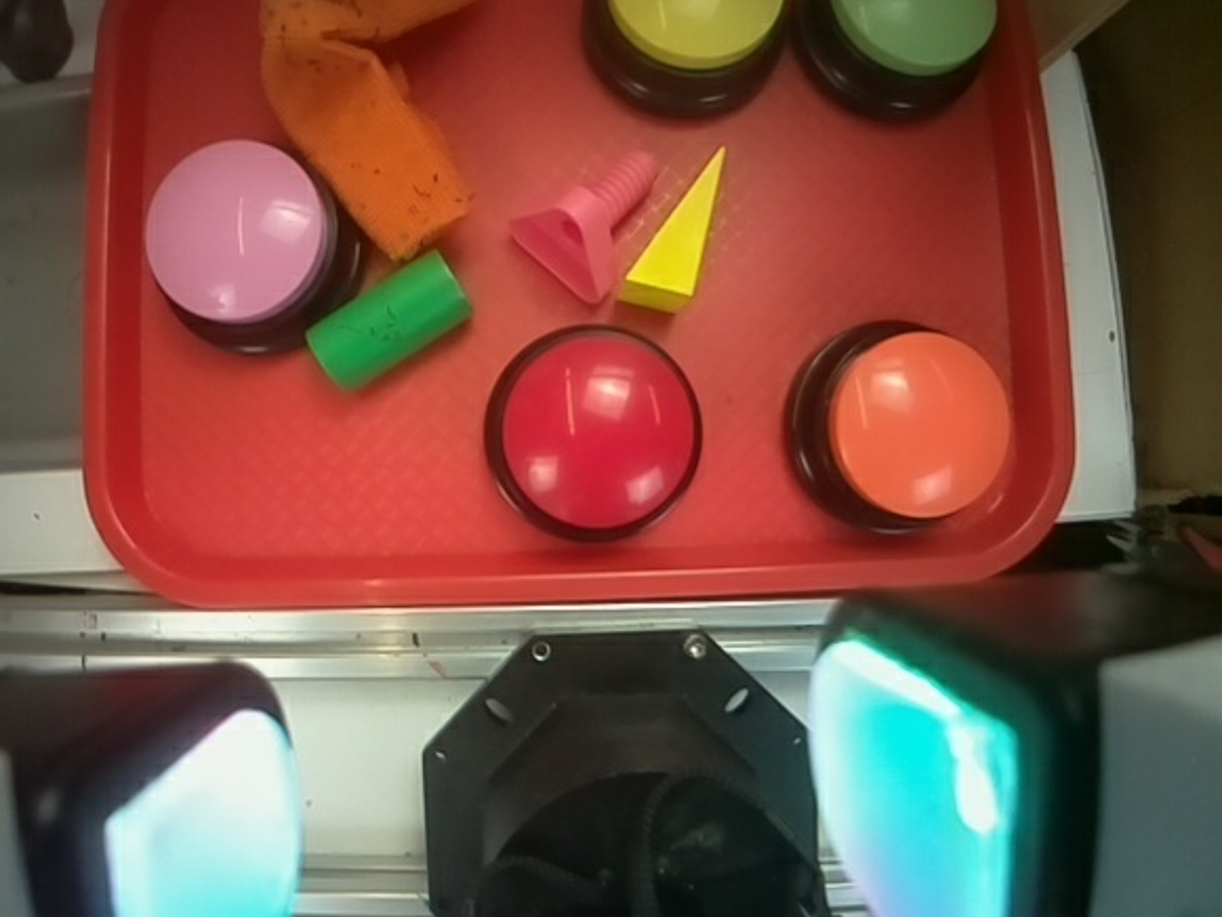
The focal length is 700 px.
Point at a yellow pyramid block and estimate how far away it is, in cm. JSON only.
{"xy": [680, 234], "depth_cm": 26.0}
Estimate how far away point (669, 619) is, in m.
0.28
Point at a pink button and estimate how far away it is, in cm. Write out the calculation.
Pixel: (240, 238)
Edges: (146, 231), (329, 231)
Size in the image = 329 − 146 = 183 px
Real size ≈ 7.1 cm
Distance = focal length × real size ÷ size in the image = 700 × 7.1 ÷ 183 = 27.2 cm
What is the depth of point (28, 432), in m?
0.28
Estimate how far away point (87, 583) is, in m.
0.28
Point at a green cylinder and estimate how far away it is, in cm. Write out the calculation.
Pixel: (388, 320)
Edges: (321, 367), (457, 280)
Size in the image = √((457 − 321)² + (367 − 280)²) = 161 px
Real size ≈ 6.2 cm
Distance = focal length × real size ÷ size in the image = 700 × 6.2 ÷ 161 = 27.0 cm
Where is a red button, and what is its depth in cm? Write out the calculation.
Pixel: (594, 430)
Edges: (484, 434), (701, 434)
Size in the image = 701 − 484 = 217 px
Real size ≈ 8.5 cm
Distance = focal length × real size ÷ size in the image = 700 × 8.5 ÷ 217 = 27.4 cm
